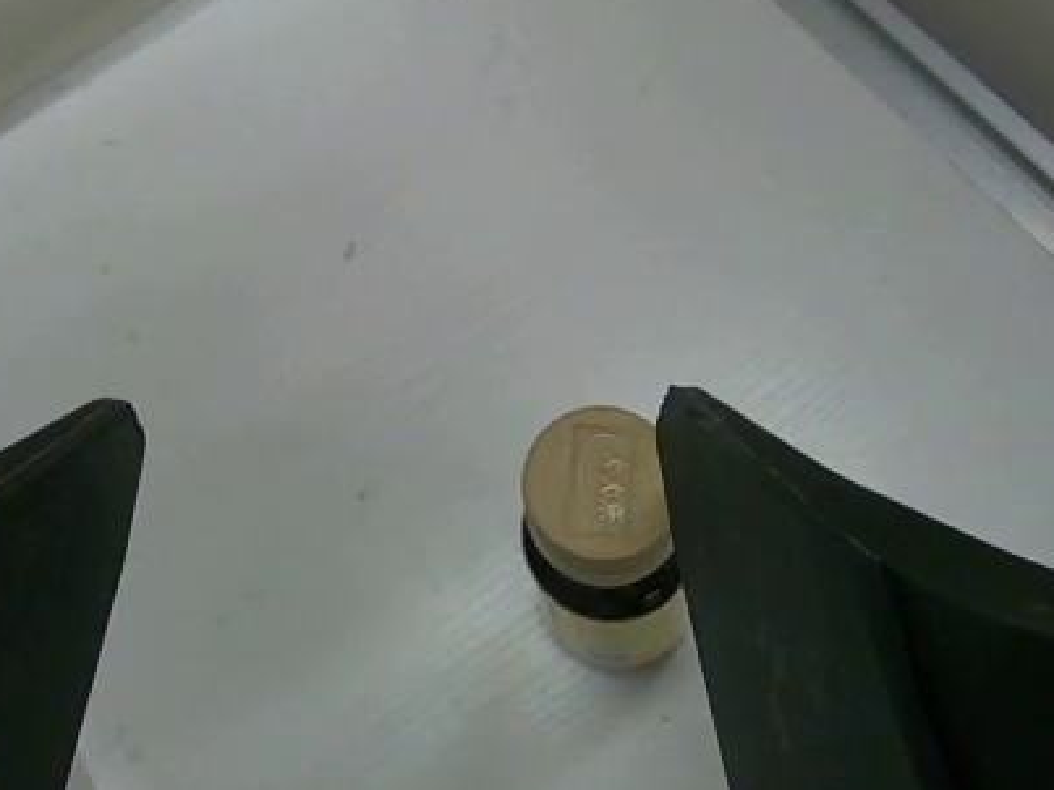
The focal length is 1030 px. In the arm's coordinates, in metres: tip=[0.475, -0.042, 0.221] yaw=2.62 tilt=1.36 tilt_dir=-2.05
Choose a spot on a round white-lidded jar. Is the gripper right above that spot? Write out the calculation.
Round white-lidded jar: at (597, 524)
Going straight down, the gripper lands at: (549, 630)
Offset right in the image ≈ 0.026 m
Offset up in the image ≈ -0.008 m, after correcting for the viewing angle (in raw pixels, the point is above the landing spot)
Image right, in the arm's axes = (cos(yaw), sin(yaw)) = (cos(2.62), sin(2.62)) = (-0.867, 0.498)
Image up, in the arm's axes = (-sin(yaw), cos(yaw)) = (-0.498, -0.867)
Move = offset right × image right + offset up × image up = 0.026 × (-0.867, 0.498) + (-0.008) × (-0.498, -0.867) = (-0.019, 0.020) m
Goal = tip + move = (0.475, -0.042) + (-0.019, 0.020) = (0.456, -0.022) m
Distance to move = √((-0.019)² + 0.020²) = 0.028 m
Lined up (within 0.02 m)? 0.028 ≥ 0.02, so no
